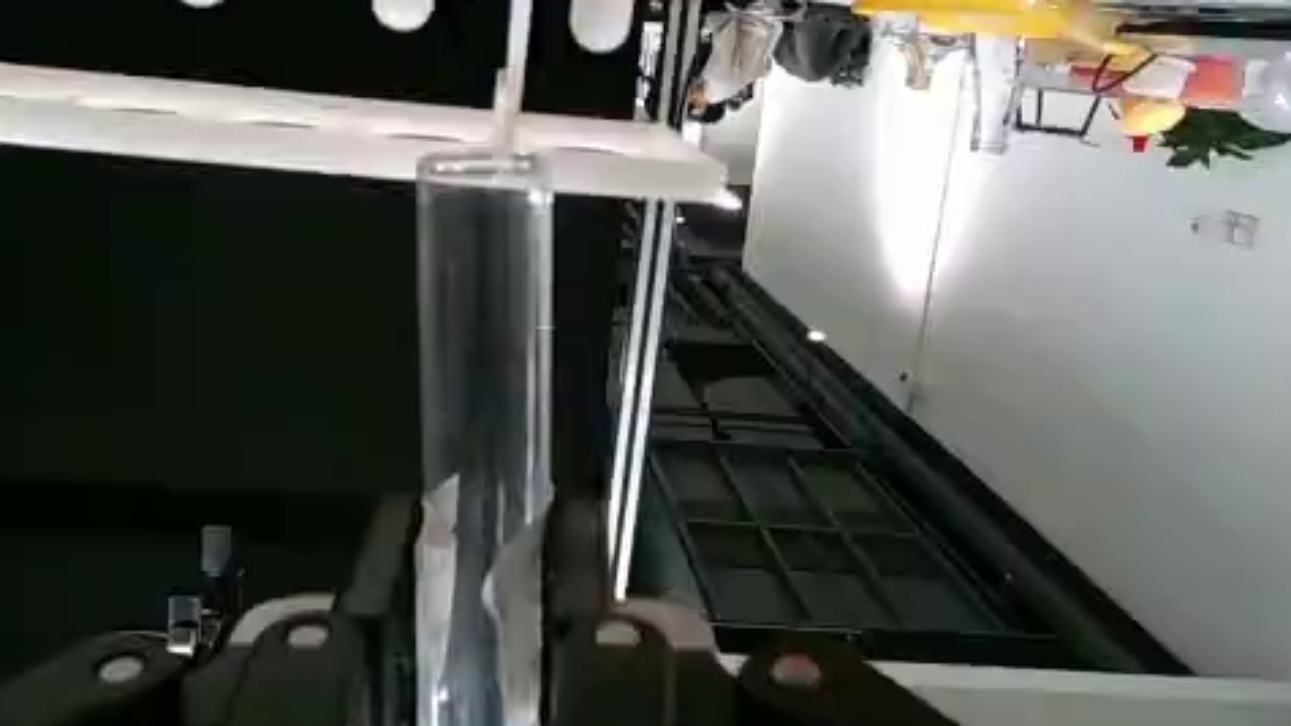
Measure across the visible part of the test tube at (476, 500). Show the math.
Actual size ≈ 1.6 cm
Opposite edges: (425, 500), (548, 500)
Size in the image = 548 − 425 = 123 px
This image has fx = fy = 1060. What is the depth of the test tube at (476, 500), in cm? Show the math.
Distance from the camera = focal length × actual size ÷ size in the image = 1060 × 1.6 ÷ 123 = 13.8 cm
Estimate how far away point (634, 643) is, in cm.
10.7
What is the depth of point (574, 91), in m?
1.401
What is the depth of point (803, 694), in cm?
9.8
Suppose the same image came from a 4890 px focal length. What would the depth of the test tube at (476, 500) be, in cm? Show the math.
Distance from the camera = focal length × actual size ÷ size in the image = 4890 × 1.6 ÷ 123 = 63.6 cm
